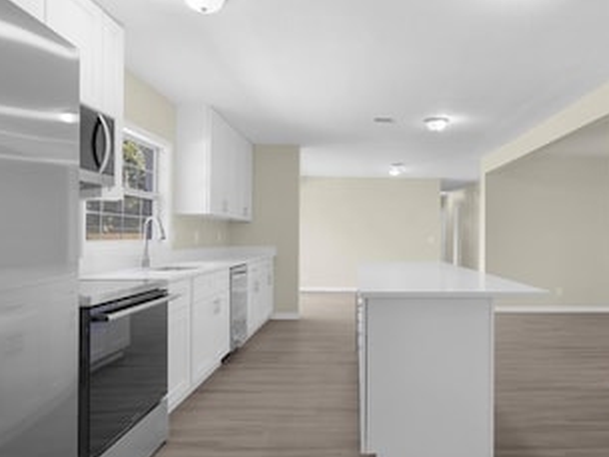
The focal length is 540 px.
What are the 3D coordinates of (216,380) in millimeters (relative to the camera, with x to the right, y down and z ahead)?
(-684, 1244, 4567)

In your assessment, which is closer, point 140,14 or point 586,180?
point 140,14

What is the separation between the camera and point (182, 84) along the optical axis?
4.79 meters

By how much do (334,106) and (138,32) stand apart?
220cm

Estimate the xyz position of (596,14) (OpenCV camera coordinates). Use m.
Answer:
(1.67, -1.22, 2.91)

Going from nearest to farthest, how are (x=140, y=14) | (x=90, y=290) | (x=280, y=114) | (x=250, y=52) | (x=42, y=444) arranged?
(x=42, y=444), (x=90, y=290), (x=140, y=14), (x=250, y=52), (x=280, y=114)

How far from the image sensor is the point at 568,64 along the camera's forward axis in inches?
149

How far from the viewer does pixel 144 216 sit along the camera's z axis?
16.4ft

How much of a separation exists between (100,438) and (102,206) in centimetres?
202

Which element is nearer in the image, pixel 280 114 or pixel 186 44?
pixel 186 44

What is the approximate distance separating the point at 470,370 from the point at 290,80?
283 cm

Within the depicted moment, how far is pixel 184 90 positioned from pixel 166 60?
0.84 metres

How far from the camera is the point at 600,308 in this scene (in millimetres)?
8152

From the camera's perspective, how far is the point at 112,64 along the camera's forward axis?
3315mm

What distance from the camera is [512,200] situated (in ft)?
27.9

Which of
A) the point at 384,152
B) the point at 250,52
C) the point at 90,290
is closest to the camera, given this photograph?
the point at 90,290

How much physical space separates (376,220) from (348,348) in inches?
245

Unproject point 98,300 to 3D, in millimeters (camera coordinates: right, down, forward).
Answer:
(-832, 299, 2384)

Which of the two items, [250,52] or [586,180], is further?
[586,180]

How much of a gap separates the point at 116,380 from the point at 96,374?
0.19m

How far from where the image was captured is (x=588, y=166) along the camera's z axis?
834cm

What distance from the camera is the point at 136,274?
381cm

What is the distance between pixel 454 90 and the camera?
4639mm
